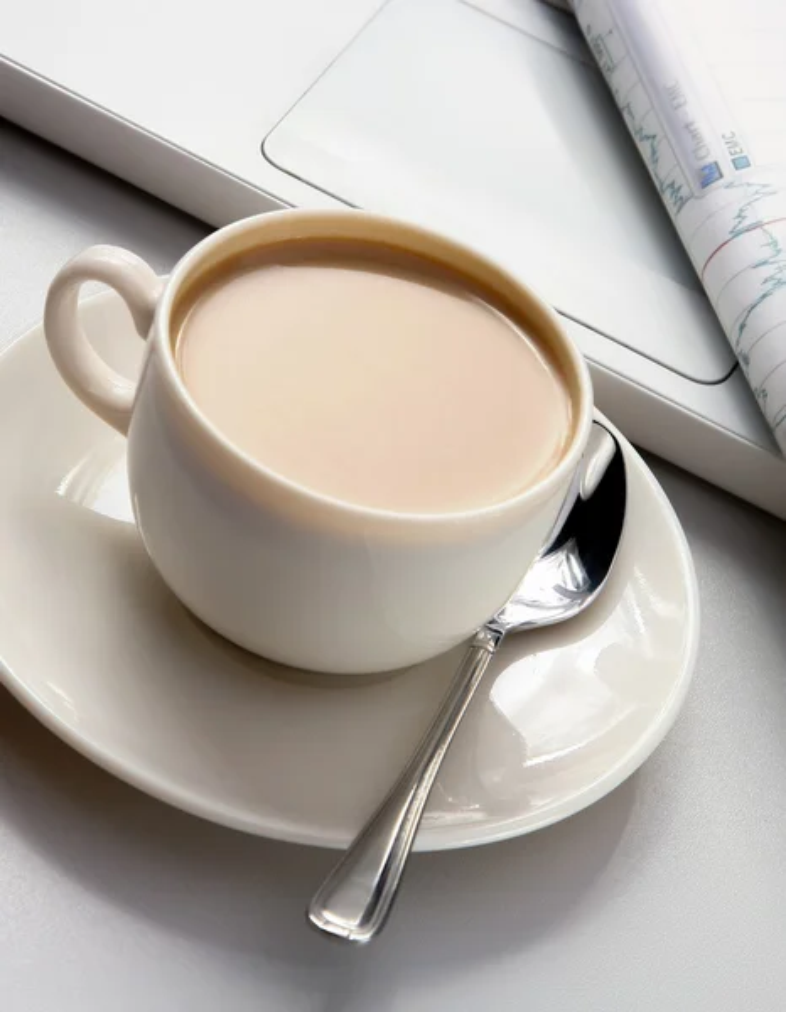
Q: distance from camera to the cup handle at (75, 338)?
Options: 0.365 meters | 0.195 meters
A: 0.365 meters
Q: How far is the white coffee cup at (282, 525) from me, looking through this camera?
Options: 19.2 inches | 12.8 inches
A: 12.8 inches
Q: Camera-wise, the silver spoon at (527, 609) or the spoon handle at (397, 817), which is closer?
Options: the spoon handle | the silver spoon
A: the spoon handle
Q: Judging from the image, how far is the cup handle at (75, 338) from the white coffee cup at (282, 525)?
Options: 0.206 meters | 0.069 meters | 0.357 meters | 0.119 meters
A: 0.069 meters
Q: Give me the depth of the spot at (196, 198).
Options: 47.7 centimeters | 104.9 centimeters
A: 47.7 centimeters
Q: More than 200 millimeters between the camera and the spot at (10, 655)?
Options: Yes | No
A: Yes
